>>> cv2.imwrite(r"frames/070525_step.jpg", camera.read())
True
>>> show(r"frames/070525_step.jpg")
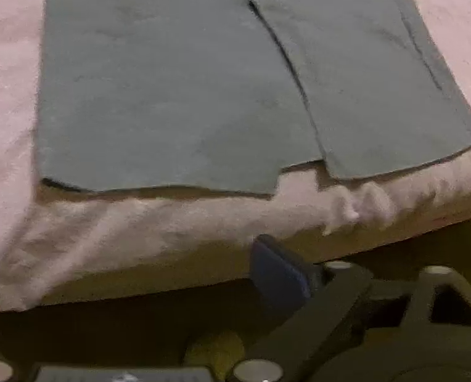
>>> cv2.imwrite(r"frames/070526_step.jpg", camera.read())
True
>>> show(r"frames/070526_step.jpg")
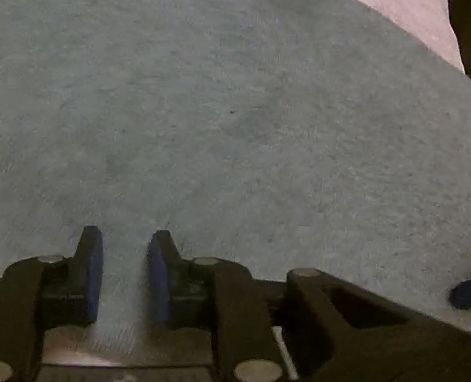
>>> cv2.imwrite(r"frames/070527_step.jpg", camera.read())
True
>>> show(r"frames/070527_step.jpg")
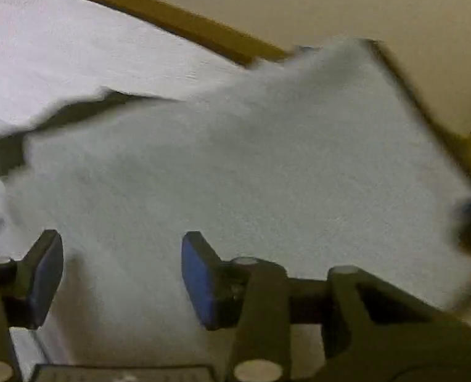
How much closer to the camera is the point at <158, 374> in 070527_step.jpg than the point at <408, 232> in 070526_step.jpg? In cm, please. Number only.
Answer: 15
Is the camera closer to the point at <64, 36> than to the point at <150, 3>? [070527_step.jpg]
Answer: Yes.
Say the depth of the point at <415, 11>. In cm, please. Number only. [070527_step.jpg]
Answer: 110
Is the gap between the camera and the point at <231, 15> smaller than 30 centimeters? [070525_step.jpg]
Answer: No.
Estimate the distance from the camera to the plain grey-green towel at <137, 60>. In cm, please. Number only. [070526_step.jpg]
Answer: 18
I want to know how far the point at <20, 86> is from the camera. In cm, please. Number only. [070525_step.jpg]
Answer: 34
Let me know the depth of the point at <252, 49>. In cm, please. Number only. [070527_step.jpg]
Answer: 134
